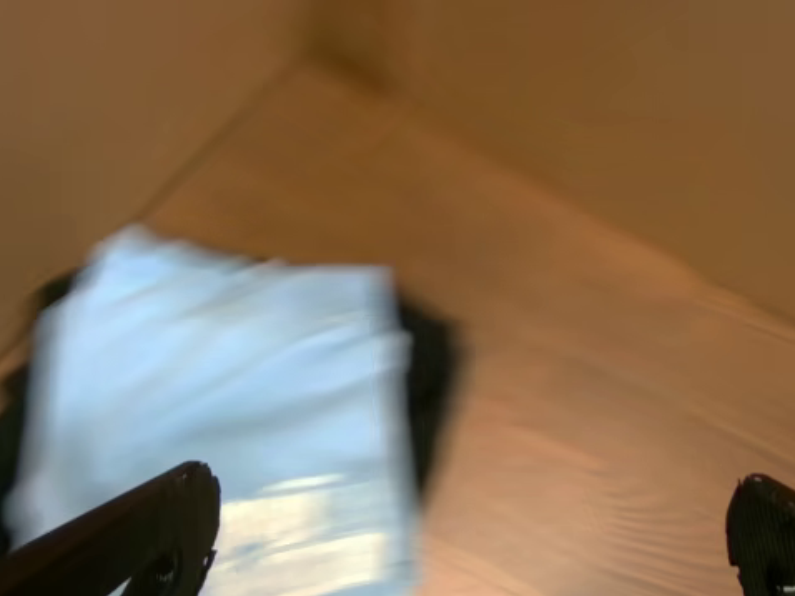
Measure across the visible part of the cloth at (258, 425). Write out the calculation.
Physical span ≈ 27.6 cm
Edge pixels: (34, 390), (399, 448)
Span in the image = √((399 − 34)² + (448 − 390)²) = 370 px
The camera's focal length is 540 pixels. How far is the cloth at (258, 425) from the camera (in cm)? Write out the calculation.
Depth = focal length × physical span ÷ span in the image = 540 × 27.6 ÷ 370 = 40.3 cm
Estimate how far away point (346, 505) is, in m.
0.420
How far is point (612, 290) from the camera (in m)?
0.570
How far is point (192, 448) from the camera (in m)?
0.409
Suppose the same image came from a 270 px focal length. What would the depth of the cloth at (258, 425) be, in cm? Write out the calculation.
Depth = focal length × physical span ÷ span in the image = 270 × 27.6 ÷ 370 = 20.1 cm
